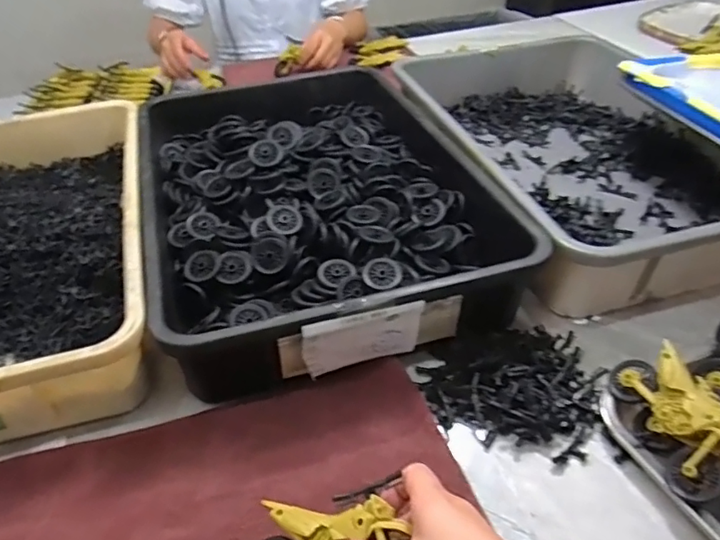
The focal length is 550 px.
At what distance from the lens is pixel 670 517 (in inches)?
16.21

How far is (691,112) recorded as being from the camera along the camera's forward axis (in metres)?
0.62

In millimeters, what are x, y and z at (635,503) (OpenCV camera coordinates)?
(205, 175, 423)

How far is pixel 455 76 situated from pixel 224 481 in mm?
720

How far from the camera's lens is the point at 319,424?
1.505 ft

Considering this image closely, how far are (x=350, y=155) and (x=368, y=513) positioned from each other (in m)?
0.45

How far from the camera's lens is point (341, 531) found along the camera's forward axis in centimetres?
34.7

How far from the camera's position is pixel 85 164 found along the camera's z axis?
80.7cm

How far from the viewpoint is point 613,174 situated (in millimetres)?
763

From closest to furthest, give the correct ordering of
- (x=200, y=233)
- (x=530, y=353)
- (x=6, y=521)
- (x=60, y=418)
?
1. (x=6, y=521)
2. (x=60, y=418)
3. (x=530, y=353)
4. (x=200, y=233)

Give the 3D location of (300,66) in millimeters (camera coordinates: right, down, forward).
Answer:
(-117, -398, 1060)

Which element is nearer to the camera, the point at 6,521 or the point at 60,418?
the point at 6,521

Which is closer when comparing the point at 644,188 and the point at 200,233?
the point at 200,233

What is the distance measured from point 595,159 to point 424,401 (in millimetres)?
494

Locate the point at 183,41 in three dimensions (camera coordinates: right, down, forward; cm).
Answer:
(-34.1, -43.9, 103.2)

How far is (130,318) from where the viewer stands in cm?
43.7

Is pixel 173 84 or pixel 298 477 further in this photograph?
pixel 173 84

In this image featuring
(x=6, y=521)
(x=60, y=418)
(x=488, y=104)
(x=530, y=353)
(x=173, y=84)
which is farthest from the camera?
(x=173, y=84)

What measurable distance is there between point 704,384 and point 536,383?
0.443 feet

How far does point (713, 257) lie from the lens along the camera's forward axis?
539mm

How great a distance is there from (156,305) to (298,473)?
181mm

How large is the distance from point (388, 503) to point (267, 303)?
23.7cm

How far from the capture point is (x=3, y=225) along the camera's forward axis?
58.4 centimetres
